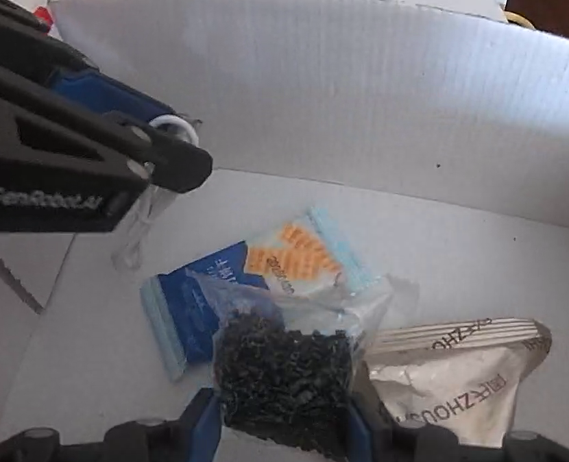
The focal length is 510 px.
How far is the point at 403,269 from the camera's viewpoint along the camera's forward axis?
23.2 cm

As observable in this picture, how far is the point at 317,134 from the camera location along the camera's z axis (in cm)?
23.5

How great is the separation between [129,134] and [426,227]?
157 mm

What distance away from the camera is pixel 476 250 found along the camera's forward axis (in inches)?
9.29

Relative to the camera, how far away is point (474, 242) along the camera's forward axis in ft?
0.78

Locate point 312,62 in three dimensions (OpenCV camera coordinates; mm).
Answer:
(12, -69, 202)

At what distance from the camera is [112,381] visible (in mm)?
208

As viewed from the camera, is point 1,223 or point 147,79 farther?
point 147,79

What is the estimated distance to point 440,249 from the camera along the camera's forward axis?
9.33 inches

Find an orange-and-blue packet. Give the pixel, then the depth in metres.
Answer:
(306, 256), 0.221 metres

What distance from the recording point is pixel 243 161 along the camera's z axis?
0.26m

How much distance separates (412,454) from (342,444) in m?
0.04

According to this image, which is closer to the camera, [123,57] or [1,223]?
[1,223]

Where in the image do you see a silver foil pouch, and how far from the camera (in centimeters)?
(459, 382), 16.1 centimeters

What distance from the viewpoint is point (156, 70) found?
0.720 feet

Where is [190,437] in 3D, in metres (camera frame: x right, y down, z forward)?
(-0.020, 0.043, 0.098)

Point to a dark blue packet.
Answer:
(192,304)

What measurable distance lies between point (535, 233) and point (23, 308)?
25.2 cm

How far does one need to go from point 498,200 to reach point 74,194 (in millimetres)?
202

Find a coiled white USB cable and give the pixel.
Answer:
[177,128]

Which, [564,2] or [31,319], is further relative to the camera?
[564,2]
